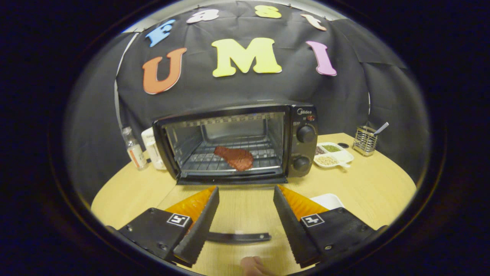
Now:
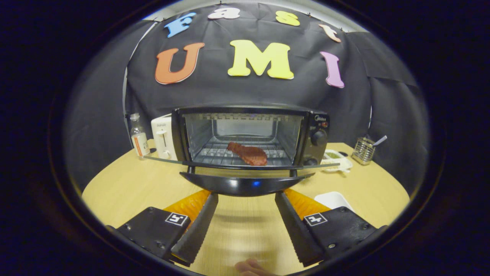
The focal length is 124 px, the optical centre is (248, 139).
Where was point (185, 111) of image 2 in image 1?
[165, 121]
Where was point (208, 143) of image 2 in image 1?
[198, 148]
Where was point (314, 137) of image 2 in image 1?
[300, 134]
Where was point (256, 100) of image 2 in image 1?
[245, 98]
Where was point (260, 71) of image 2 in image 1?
[245, 68]
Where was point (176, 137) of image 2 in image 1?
[160, 148]
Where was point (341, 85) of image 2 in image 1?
[333, 73]
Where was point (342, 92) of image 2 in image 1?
[335, 80]
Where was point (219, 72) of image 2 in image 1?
[204, 75]
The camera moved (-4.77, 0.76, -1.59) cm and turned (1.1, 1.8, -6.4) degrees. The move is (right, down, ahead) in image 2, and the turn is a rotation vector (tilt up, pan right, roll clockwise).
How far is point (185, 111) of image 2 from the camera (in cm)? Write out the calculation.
In image 1: (165, 121)
Lens distortion: too large to triangulate
Estimated depth ≈ 22.1 cm
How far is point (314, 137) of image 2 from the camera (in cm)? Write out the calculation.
In image 1: (300, 134)
Lens distortion: too large to triangulate
Estimated depth ≈ 23.1 cm
